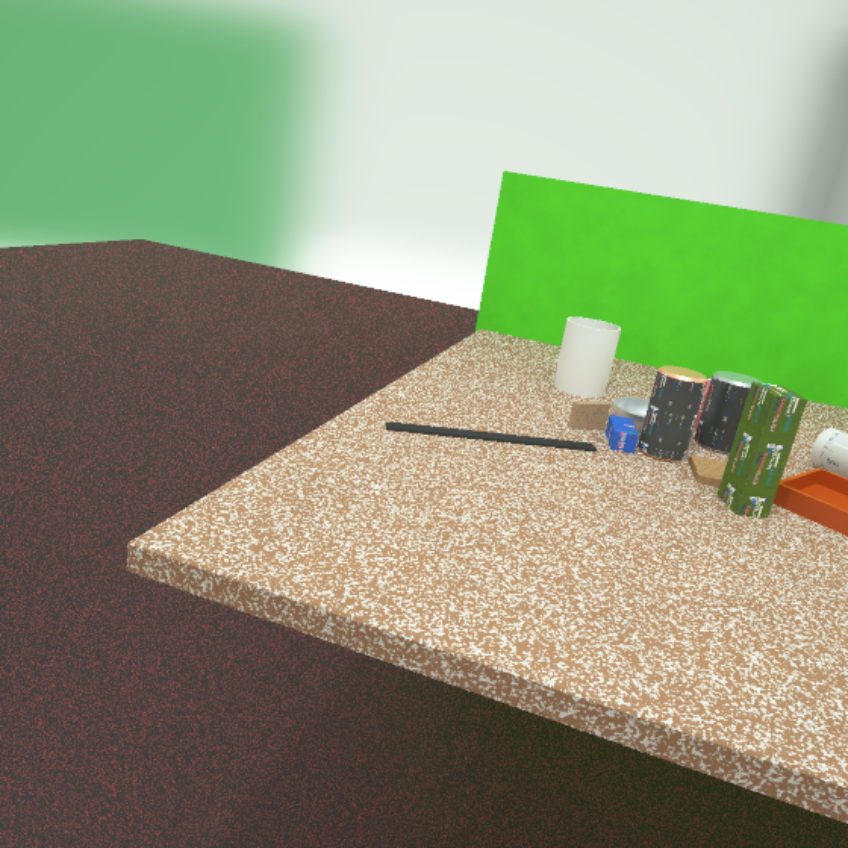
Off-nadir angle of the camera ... 71°
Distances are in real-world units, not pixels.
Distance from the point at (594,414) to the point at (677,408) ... 13.9 cm
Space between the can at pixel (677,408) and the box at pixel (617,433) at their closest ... 0.7 cm
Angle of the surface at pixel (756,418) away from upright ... 0°
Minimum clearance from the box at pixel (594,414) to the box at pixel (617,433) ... 1.5 cm
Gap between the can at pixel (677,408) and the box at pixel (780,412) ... 10.0 cm
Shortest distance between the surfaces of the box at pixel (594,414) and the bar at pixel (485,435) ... 6.4 cm
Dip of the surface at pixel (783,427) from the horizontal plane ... 90°
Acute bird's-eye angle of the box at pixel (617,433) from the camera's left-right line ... 82°
